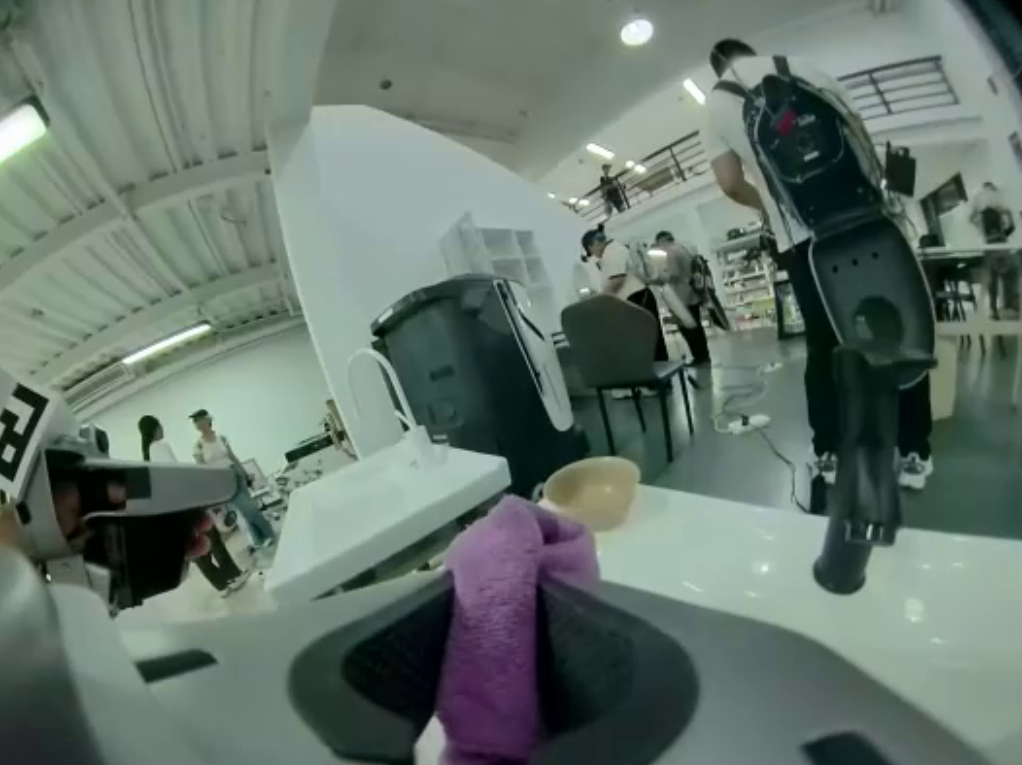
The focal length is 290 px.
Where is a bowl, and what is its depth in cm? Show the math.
Pixel: (593, 486)
Edges: (560, 468), (630, 506)
Size in pixels = √((630 - 560)² + (506 - 468)²) = 80 px
Physical size ≈ 9.7 cm
Depth = focal length × physical size / size in pixels = 290 × 9.7 / 80 = 35.2 cm
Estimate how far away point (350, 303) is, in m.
1.204
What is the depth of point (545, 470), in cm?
120.1
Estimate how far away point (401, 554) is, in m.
0.449
